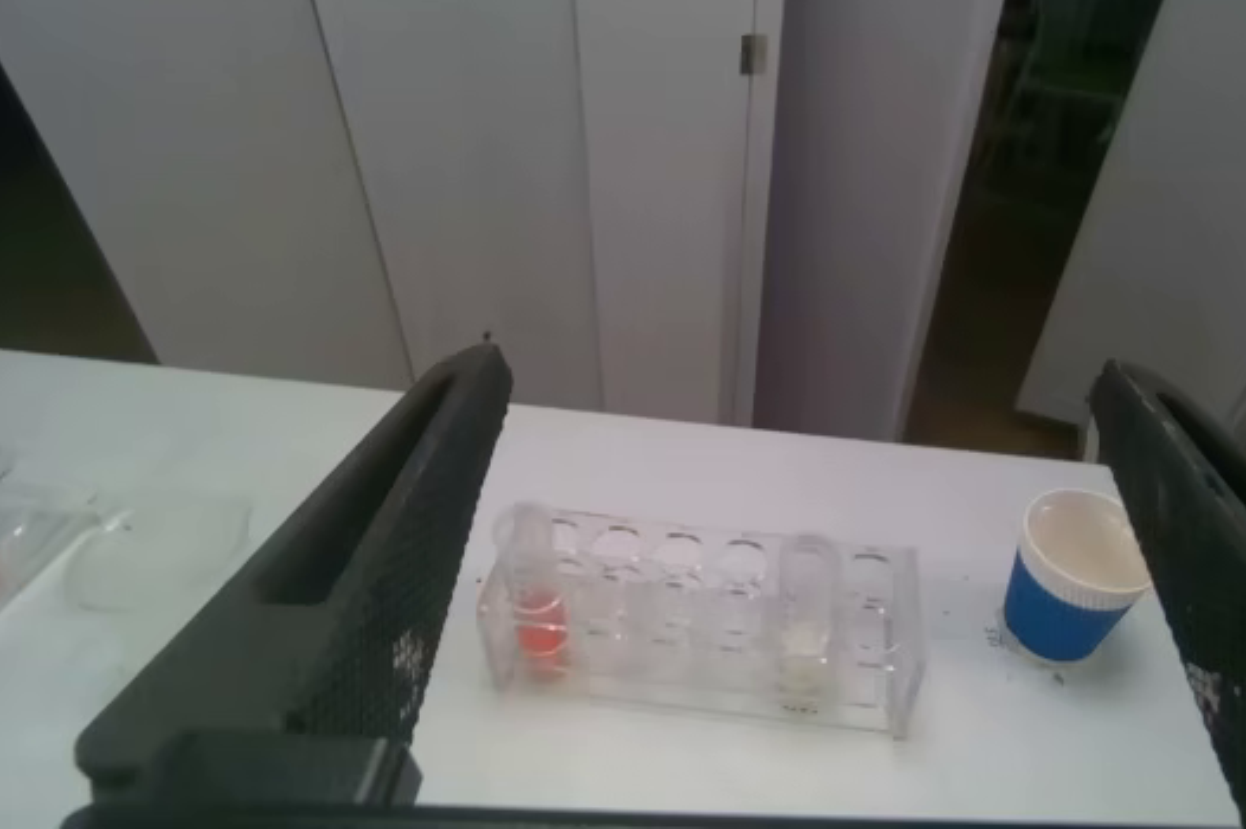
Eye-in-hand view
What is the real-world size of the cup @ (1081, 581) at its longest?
102 millimeters
